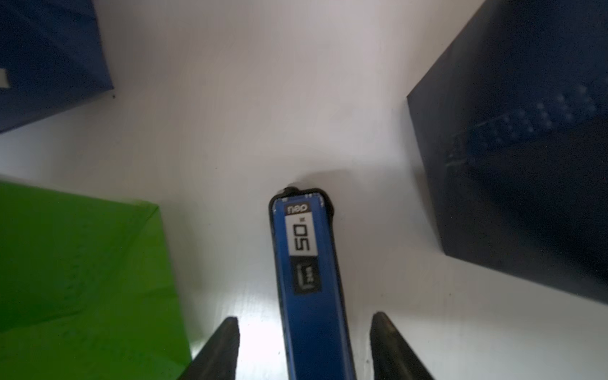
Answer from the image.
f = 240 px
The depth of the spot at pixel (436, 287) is 15.8 centimetres.
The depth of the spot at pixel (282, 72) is 16.7 centimetres.
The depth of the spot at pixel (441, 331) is 15.6 centimetres.
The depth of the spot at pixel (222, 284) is 15.6 centimetres.
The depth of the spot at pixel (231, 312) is 15.5 centimetres.
